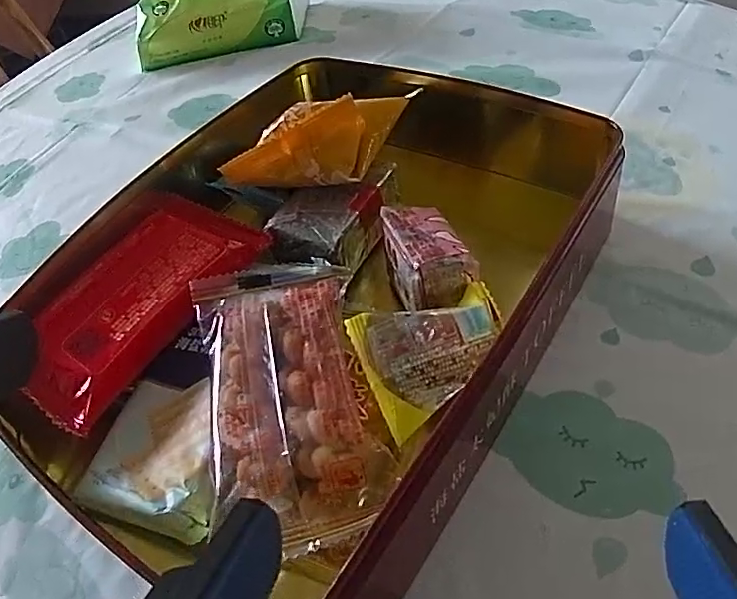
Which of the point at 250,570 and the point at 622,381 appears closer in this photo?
the point at 250,570

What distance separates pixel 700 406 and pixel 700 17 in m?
0.41

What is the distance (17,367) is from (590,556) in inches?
6.66

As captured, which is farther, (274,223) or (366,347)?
(274,223)

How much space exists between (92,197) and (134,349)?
7.10 inches

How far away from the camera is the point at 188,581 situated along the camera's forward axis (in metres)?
0.09

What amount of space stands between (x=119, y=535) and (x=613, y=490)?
0.550ft

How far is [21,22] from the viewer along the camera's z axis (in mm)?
1057

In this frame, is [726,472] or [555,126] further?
[555,126]

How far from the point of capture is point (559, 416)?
8.00 inches

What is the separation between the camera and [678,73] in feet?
1.19

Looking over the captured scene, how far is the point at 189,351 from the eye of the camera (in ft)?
0.71

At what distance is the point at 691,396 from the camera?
0.20m

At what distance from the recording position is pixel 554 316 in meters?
0.21

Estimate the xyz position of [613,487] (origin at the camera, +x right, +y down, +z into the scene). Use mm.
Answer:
(79, 61, 182)

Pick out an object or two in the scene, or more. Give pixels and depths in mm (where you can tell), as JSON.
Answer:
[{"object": "gold-lined red tin", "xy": [530, 336], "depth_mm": 186}, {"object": "green tissue pack", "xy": [221, 10], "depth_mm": 430}, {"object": "clear peanut bag", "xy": [293, 386]}, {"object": "red packet", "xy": [132, 306], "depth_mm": 220}, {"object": "small pink box", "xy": [425, 251], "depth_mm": 212}, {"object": "orange pouch", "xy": [312, 135], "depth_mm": 247}]

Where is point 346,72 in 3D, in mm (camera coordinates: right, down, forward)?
(-14, -118, 304)

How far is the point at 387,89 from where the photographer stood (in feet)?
0.97
